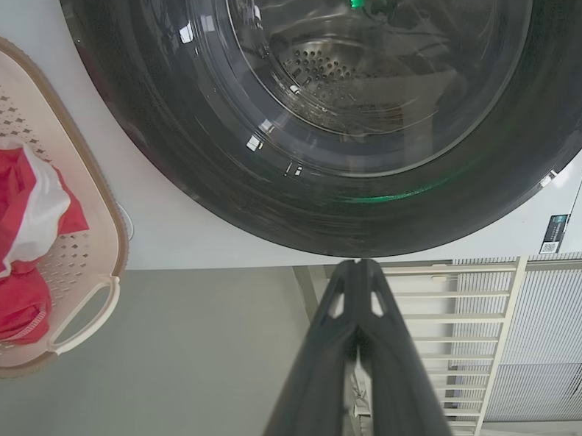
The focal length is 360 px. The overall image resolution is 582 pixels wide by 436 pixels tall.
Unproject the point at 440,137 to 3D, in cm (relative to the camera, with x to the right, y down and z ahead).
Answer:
(16.4, -9.0, 37.6)

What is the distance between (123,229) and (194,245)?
3.47 inches

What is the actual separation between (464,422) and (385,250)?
2.617m

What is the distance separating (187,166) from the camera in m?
0.410

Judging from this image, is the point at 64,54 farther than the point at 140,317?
No

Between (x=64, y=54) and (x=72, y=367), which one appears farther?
(x=72, y=367)

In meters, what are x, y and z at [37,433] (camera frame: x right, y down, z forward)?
(-0.360, 0.308, 0.543)

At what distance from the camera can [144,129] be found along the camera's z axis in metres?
0.395

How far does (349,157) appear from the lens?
16.58 inches

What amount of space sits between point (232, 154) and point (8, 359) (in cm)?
30.6

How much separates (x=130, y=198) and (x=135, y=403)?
0.487 meters

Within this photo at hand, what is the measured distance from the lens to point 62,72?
1.355 feet

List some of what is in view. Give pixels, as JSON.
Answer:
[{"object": "door", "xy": [547, 124]}]

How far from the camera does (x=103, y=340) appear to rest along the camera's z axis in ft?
2.199

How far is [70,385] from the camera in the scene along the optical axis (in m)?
0.603

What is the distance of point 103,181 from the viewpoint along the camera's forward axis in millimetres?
467

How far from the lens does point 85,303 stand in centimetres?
48.8
